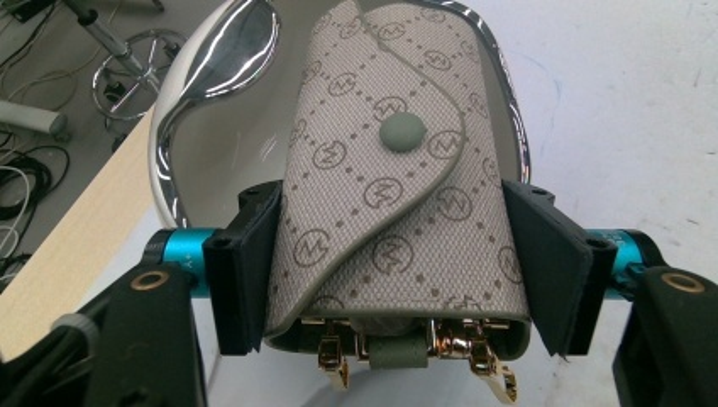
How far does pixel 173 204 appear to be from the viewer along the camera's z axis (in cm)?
10.2

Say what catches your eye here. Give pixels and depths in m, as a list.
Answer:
- bowl [182, 170]: 0.109 m

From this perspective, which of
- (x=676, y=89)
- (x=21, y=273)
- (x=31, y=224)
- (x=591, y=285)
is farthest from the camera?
(x=31, y=224)

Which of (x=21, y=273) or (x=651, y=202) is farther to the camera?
(x=21, y=273)

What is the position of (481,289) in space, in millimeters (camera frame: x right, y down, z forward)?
(27, 19, 82)

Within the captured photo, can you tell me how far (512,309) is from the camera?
0.081 metres

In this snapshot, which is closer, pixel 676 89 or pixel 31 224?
pixel 676 89

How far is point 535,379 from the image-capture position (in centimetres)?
16.2

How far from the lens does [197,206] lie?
11.3 centimetres

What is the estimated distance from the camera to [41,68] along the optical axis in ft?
4.198

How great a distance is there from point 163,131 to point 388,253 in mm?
73

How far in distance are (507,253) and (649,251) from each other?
2.9 cm

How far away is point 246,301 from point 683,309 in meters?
0.078

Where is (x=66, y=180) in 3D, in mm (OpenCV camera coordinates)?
(-862, -68, 1075)

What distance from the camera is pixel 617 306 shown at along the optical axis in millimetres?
169

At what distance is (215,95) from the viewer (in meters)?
0.104

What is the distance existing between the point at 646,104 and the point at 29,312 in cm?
39.7

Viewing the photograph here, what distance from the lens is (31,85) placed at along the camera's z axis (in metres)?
1.255
